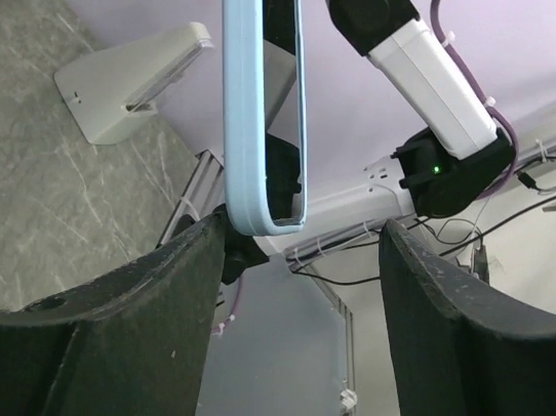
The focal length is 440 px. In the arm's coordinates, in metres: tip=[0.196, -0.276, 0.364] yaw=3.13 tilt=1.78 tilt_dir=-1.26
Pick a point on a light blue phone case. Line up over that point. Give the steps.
Light blue phone case: pixel (252, 221)
Where the gripper would land: (290, 230)
Offset right in the picture ≈ -0.017 m
Offset up in the picture ≈ -0.013 m, ignoring height (the point only appears above the landing spot because of the viewpoint)
Picture right, in the arm's axes = (cos(yaw), sin(yaw)) = (cos(3.13), sin(3.13)) = (-1.000, 0.012)
Picture up, in the arm's axes = (-sin(yaw), cos(yaw)) = (-0.012, -1.000)
Move = offset right × picture right + offset up × picture up = -0.017 × (-1.000, 0.012) + (-0.013) × (-0.012, -1.000) = (0.017, 0.013) m
Goal = tip + move = (0.196, -0.276) + (0.017, 0.013) = (0.213, -0.263) m
Length of the move = √(0.017² + 0.013²) = 0.021 m
Already lined up (within 0.02 m)? 0.021 ≥ 0.02, so no
